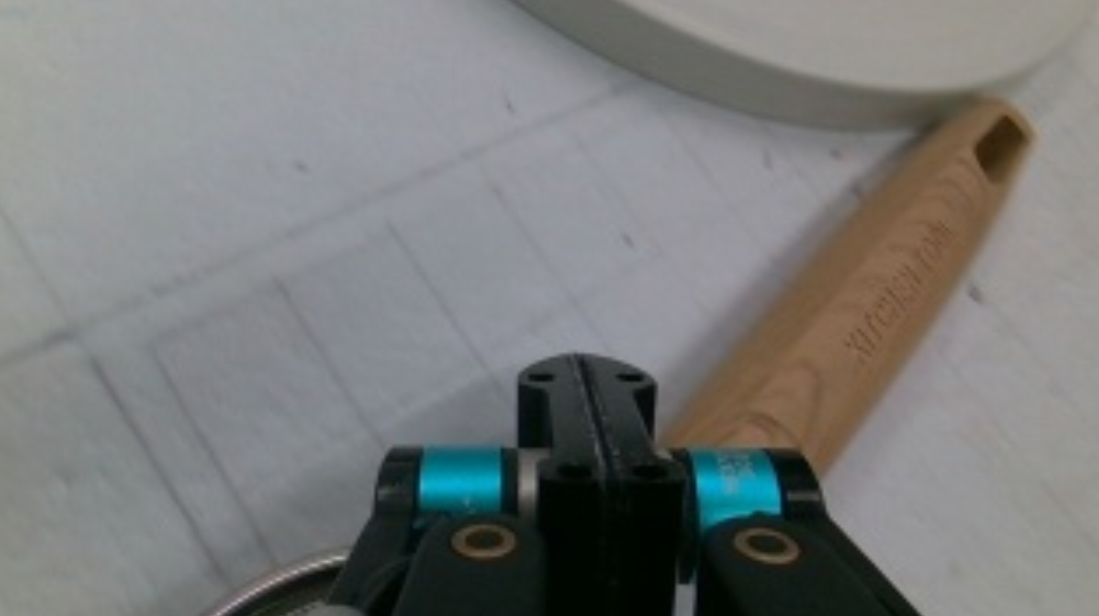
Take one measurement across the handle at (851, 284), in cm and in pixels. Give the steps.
Physical span ≈ 2.4 cm
Edge pixels: (815, 254), (919, 342)
Apparent span = √((919 - 815)² + (342 - 254)²) = 136 px
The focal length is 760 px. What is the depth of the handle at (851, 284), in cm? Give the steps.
Distance = focal length · physical span / apparent span = 760 · 2.4 / 136 = 13.4 cm
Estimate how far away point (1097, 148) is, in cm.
17.9
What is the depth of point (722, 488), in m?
0.075
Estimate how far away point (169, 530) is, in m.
0.095
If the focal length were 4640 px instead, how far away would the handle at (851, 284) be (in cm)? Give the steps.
Distance = focal length · physical span / apparent span = 4640 · 2.4 / 136 = 81.9 cm
